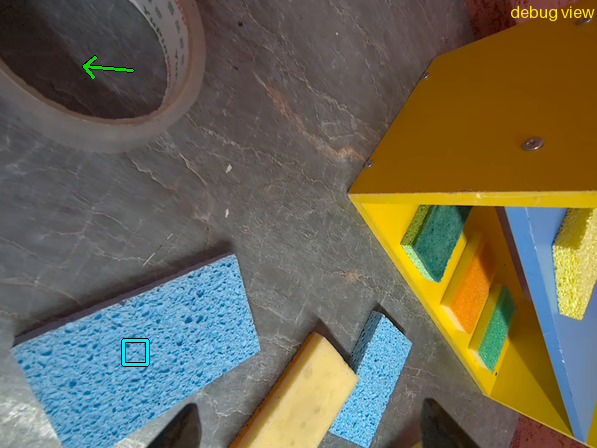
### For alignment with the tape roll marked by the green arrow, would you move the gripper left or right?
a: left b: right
a

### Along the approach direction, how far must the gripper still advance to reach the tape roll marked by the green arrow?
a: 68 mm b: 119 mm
b

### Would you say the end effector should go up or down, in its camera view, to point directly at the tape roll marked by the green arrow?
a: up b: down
a

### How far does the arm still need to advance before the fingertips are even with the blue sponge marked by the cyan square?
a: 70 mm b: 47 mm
a

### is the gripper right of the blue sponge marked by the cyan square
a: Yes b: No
a

